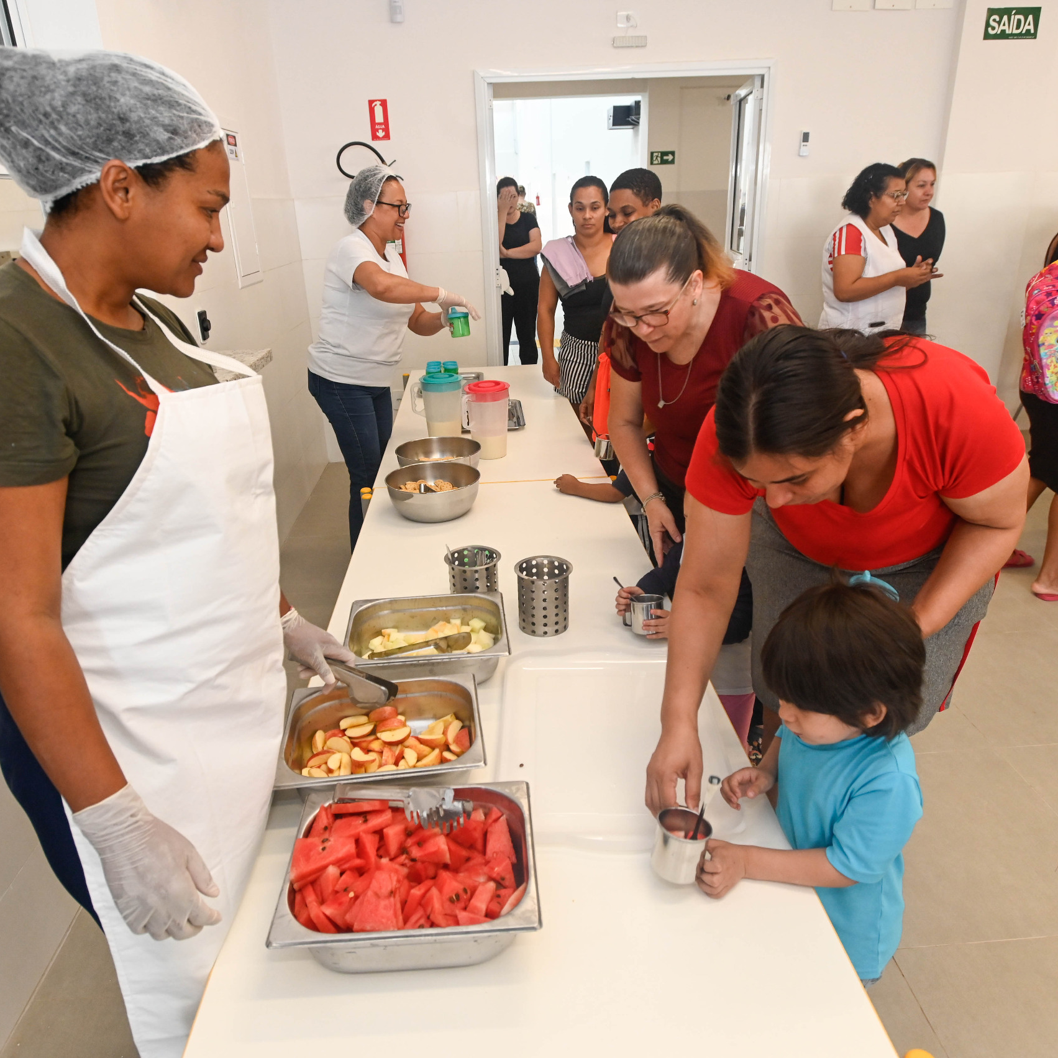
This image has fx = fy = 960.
Operator: distance from camera to point (210, 535)?
[1] 109.3 cm [2] 55.6 cm [3] 28.3 cm
Robot: [1]
Operator: Figure out the depth difference between point (432, 700) and the closer disposable latex glove at (149, 867)
[1] 38.9 cm [2] 10.3 cm [3] 20.0 cm [4] 75.7 cm
Robot: [1]
Operator: Between the kitchen worker in white apron at (114, 517) and the disposable latex glove at (149, 867), how far is it?
[1] 38.9 cm [2] 343.8 cm [3] 166.3 cm [4] 80.4 cm
Robot: [1]
Operator: Which object lies further away from the lens, the kitchen worker in white apron at (114, 517) or the woman in red shirt at (837, 503)?
[1] the kitchen worker in white apron [2] the woman in red shirt
Robot: [2]
Operator: What distance separates point (183, 738) from the camera?
[1] 111.6 cm [2] 225.3 cm
Robot: [1]
Operator: how far away is point (1022, 845) from the camera in this shot
[1] 408.8 cm [2] 207.5 cm
Robot: [2]
Operator: Let me check the distance from point (183, 738) to the woman in red shirt at (837, 503).
[1] 95.0 cm [2] 155.1 cm
Robot: [1]
